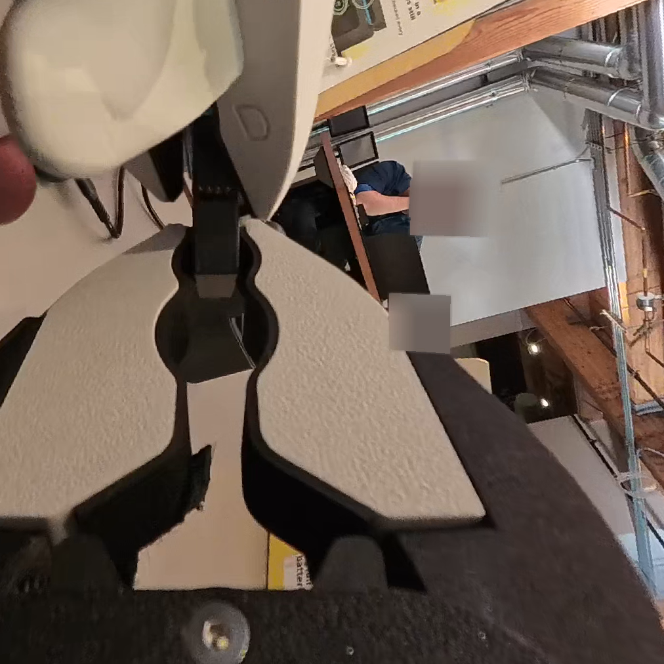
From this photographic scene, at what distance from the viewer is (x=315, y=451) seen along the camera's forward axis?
0.075m

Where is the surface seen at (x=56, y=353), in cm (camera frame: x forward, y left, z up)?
(8.0, 4.6, -0.4)

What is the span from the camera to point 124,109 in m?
0.062

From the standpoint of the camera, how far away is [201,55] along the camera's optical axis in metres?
0.071

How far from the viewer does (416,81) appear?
257.7 centimetres

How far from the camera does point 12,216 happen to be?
0.312ft

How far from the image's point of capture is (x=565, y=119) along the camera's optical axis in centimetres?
474.8

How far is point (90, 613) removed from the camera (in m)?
0.051

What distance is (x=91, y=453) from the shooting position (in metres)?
0.068

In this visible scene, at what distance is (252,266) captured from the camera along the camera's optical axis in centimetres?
10.9
